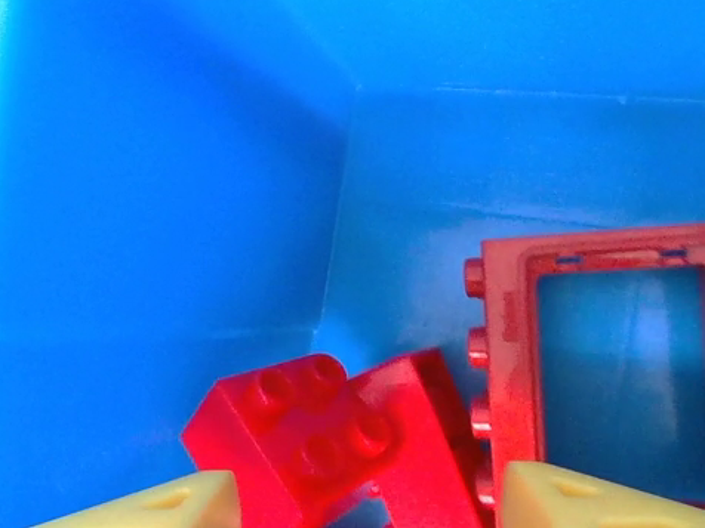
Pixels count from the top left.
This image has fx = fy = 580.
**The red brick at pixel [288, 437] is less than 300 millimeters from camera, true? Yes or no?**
Yes.

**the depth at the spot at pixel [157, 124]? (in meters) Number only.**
0.104

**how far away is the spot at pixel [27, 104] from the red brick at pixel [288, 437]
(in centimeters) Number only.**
7.2

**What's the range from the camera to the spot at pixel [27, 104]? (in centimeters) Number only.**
8.0

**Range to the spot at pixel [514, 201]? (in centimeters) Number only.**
15.3

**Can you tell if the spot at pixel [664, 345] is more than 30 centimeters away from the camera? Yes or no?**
No.

